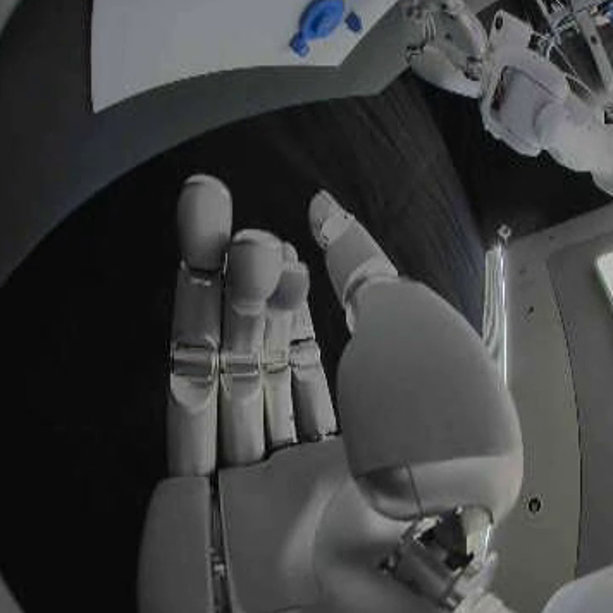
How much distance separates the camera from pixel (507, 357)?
1.8 m
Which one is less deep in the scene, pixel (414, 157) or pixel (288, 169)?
Pixel (288, 169)
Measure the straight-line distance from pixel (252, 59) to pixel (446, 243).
2.0 m
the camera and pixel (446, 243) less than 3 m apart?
Yes
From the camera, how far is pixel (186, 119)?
0.2 m
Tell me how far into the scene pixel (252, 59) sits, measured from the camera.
0.2 m
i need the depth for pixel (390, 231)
1.2 m
